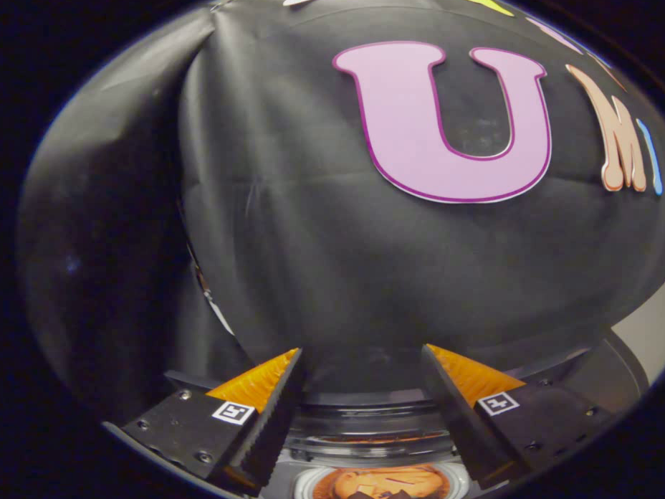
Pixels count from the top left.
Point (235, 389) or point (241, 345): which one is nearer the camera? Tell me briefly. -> Point (235, 389) is closest.
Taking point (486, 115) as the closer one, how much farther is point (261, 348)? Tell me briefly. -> Roughly 12.7 centimetres farther from the camera.
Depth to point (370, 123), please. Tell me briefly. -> I'd estimate 27.5 centimetres.
